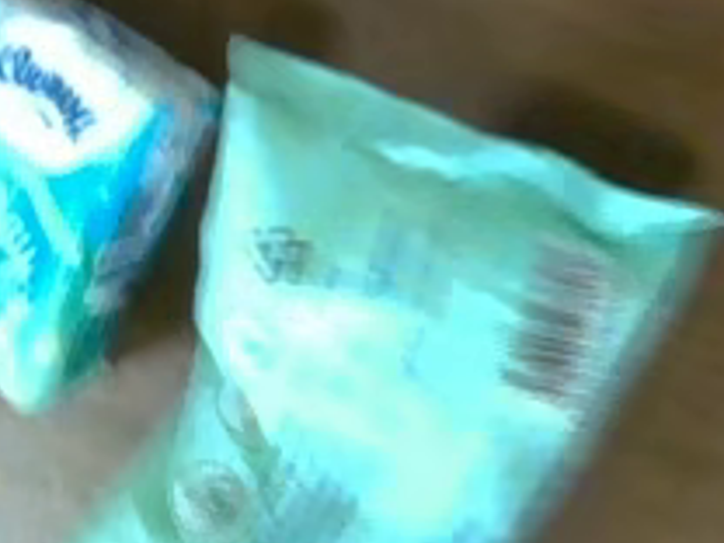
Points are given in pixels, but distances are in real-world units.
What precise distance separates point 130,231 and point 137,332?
0.113 ft

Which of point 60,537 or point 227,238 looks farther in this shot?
point 60,537

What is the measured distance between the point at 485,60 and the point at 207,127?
0.178 ft

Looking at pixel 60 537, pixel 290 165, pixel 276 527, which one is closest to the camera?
pixel 290 165

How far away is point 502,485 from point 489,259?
37 millimetres

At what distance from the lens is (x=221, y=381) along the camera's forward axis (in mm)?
186

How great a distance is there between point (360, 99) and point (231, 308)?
0.038 meters

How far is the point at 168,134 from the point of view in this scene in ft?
0.698

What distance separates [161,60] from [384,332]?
81 mm

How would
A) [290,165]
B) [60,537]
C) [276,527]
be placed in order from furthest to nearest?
[60,537]
[276,527]
[290,165]

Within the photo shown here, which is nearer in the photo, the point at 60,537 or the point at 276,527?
the point at 276,527

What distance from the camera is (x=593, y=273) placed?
0.595 ft

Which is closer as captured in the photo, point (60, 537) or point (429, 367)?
point (429, 367)

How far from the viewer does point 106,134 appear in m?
0.209

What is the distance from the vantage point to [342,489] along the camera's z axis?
0.610ft

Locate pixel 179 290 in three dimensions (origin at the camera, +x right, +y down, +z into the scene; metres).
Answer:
(-0.040, 0.004, 0.241)

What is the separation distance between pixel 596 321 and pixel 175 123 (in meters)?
0.086

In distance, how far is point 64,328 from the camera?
0.735ft

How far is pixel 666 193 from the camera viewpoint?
0.654 feet

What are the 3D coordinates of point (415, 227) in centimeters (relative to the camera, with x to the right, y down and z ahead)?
(0.8, -0.7, 17.3)

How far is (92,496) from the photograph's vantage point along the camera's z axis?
26.0 cm

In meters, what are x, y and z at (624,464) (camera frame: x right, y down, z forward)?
(0.046, 0.035, 0.209)

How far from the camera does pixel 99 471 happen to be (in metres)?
0.257
